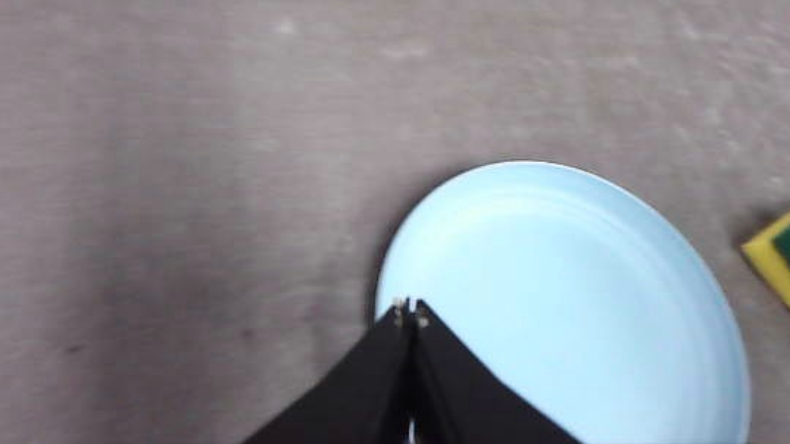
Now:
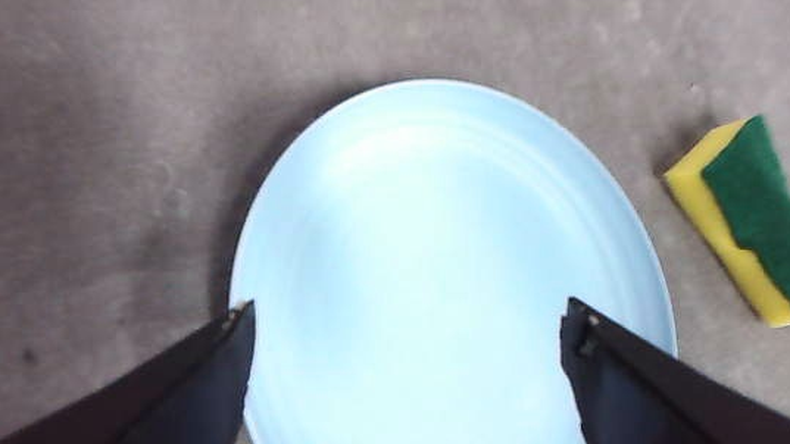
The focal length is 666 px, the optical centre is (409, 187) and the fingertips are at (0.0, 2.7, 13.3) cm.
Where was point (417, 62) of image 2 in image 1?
[520, 153]
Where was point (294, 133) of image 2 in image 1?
[422, 197]
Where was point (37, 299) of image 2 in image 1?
[254, 299]
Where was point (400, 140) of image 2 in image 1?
[504, 206]
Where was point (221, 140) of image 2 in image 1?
[374, 203]
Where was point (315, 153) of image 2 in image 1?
[437, 212]
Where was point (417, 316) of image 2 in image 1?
[517, 339]
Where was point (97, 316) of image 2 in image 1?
[291, 313]
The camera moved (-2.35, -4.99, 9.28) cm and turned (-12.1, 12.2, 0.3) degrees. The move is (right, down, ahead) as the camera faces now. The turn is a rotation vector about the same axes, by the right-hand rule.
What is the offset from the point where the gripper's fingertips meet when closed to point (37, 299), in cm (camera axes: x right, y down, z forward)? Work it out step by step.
Same point in image 1: (254, 299)
Lens distortion: small
Without the rotation = (254, 299) rotated by (12.1, -12.2, -0.3) degrees = (97, 161)
Shift in y = 161 - 299 = -138 px
Pixels from centre = 161 - 187 = -26 px
Depth = (focal length * move down - pixels from centre * move ahead) / shift = (666 * (-4.99) - (-26) * 9.28) / (-138) = (-3323.34 - (-241.28)) / (-138) = -3082.06 / (-138) = 22.3 cm
Right of the camera = (x - centre x) * depth / focal length = (37 - 409) * 22.3 / 666 = -12.5 cm
Down from the camera = (y - centre y) * depth / focal length = (299 - 187) * 22.3 / 666 = 3.8 cm
Offset = (right, down, depth) - fingertips = (-12.5, 3.8, 22.3) - (0.0, 2.7, 13.3) = (-12.5, 1.1, 9.0) cm
Between the fingers? no
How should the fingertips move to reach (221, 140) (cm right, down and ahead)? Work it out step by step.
Same point in image 1: (374, 203)
Lens distortion: small
Without the rotation = (374, 203) rotated by (12.1, -12.2, -0.3) degrees = (225, 59)
Shift in y = 59 - 140 = -81 px
Pixels from centre = 59 - 187 = -128 px
Depth = (focal length * move down - pixels from centre * move ahead) / shift = (666 * (-4.99) - (-128) * 9.28) / (-81) = (-3323.34 - (-1187.84)) / (-81) = -2135.5 / (-81) = 26.4 cm
Right of the camera = (x - centre x) * depth / focal length = (221 - 409) * 26.4 / 666 = -7.5 cm
Down from the camera = (y - centre y) * depth / focal length = (140 - 187) * 26.4 / 666 = -1.9 cm
Offset = (right, down, depth) - fingertips = (-7.5, -1.9, 26.4) - (0.0, 2.7, 13.3) = (-7.5, -4.6, 13.1) cm
Between the fingers? no
